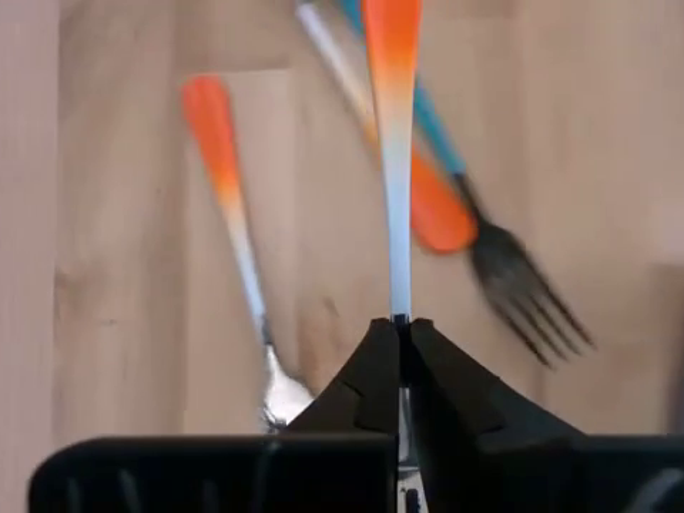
From where the picture was taken, the point at 154,86 is about 18.5 cm away.
From where the picture was taken, the point at 451,134 is about 18.0 cm away.
From where the picture was taken, the point at 602,69 is about 18.1 cm away.
From where the picture was taken, the point at 468,292 is about 17.3 cm away.
From where the picture was taken, the point at 666,242 is about 17.3 cm away.
